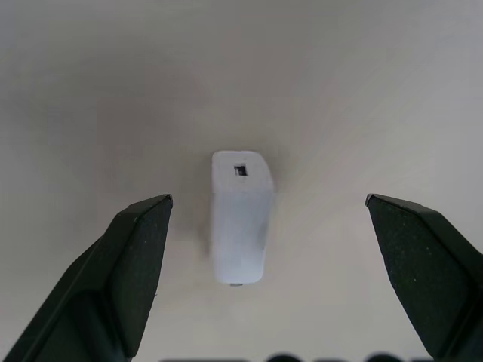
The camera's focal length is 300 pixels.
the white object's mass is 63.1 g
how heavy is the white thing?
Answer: 63.1 g
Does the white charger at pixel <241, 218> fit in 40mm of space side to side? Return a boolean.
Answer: true
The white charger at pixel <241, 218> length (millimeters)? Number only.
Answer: 56
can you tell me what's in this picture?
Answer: a small white block-like object with a dark square opening on its end sits on a plain pale surface between two dark gripper fingers.
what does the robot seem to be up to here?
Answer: reaching to pick something up
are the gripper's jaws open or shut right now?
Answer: open
